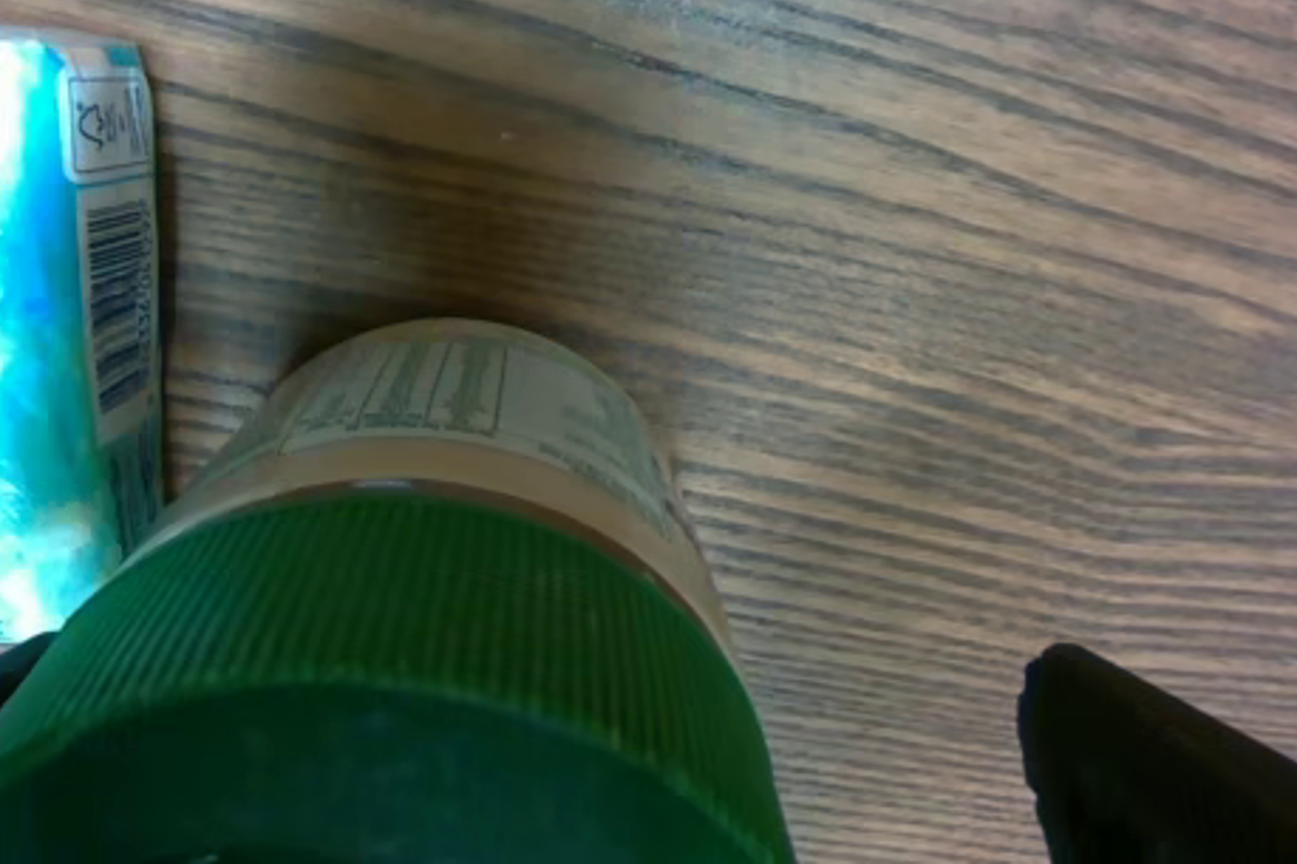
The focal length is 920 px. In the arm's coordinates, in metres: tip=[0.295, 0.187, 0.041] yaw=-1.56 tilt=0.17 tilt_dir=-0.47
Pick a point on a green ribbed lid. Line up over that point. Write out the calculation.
Green ribbed lid: pixel (375, 681)
Going straight down, the gripper lands at: (560, 491)
Offset right in the picture: about -0.016 m
Offset up in the picture: about 0.024 m (as if seen from straight overhead; perspective puts the point's pixel below the landing spot)
Picture right, in the arm's axes = (cos(yaw), sin(yaw)) = (cos(-1.56), sin(-1.56)) = (0.011, -1.000)
Picture up, in the arm's axes = (-sin(yaw), cos(yaw)) = (1.000, 0.011)
Move = offset right * picture right + offset up * picture up = -0.016 * (0.011, -1.000) + 0.024 * (1.000, 0.011) = (0.024, 0.016) m
New position = tip + move = (0.295, 0.187) + (0.024, 0.016) = (0.319, 0.203) m
Length of the move = sqrt(0.024^2 + 0.016^2) = 0.029 m
Lined up before the move (within 0.02 m)? 0.029 >= 0.02, so no
